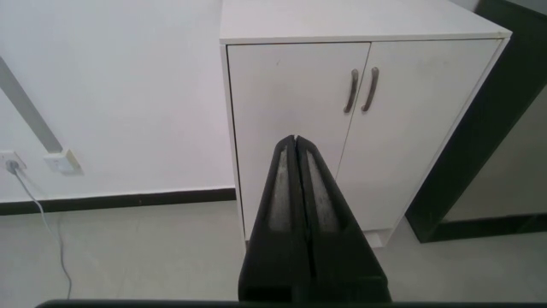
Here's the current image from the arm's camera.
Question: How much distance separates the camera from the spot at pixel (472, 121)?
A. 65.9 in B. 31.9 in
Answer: B

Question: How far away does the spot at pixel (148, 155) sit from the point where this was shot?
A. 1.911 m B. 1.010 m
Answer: B

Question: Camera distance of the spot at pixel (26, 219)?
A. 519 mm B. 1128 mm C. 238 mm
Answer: B

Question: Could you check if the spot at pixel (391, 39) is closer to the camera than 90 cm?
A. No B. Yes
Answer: B

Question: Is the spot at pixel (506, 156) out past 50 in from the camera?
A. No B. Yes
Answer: A

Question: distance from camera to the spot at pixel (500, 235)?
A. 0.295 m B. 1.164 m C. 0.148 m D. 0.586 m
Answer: B

